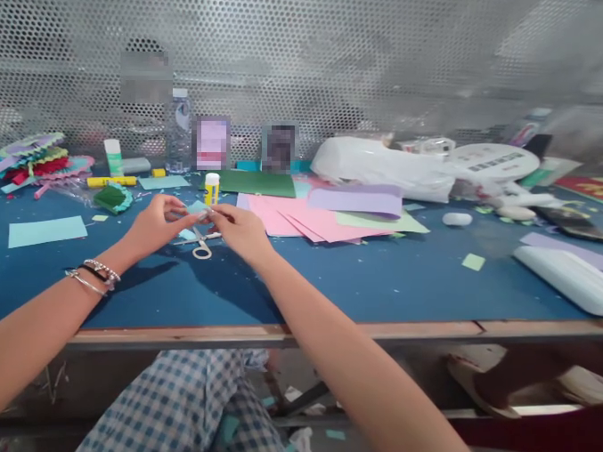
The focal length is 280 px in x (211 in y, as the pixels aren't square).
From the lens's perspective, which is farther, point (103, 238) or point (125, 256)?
point (103, 238)

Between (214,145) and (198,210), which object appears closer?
(198,210)

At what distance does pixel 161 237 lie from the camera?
0.31 meters

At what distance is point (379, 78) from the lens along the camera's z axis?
28.59 inches

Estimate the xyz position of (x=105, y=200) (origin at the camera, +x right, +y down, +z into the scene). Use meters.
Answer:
(-0.343, -0.064, 0.425)

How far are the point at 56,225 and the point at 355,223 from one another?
1.698 feet

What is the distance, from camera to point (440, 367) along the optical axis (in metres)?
1.37

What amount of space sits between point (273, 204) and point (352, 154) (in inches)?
8.77

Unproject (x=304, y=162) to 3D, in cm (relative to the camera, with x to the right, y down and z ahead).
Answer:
(0.4, -22.7, 81.1)

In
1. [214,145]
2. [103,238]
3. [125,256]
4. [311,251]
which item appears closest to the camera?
[125,256]

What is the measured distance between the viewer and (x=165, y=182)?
0.58m

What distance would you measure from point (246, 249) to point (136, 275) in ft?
0.48

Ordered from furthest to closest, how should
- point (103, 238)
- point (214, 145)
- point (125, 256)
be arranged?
point (214, 145) → point (103, 238) → point (125, 256)

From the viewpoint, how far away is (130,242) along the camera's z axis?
283 millimetres

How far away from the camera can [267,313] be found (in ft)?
1.07

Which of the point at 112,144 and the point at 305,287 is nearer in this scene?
the point at 305,287

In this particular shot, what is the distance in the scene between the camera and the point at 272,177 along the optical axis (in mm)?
711

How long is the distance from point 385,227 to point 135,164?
558 mm

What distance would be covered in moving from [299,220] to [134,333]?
0.37 meters

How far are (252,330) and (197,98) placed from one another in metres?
0.63

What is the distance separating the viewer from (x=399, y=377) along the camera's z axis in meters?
0.27

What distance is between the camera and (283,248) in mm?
458

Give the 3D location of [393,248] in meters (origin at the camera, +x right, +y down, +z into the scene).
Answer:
(0.138, 0.049, 0.535)
